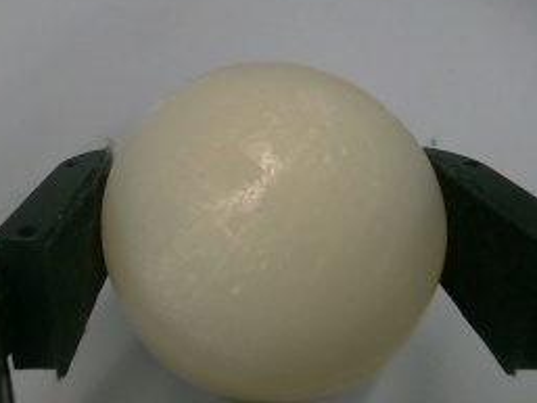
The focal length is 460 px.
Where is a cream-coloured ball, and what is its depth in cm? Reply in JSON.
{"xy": [274, 209], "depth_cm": 7.3}
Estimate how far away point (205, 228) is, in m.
0.074
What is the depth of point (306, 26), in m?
0.164
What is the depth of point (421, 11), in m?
0.168
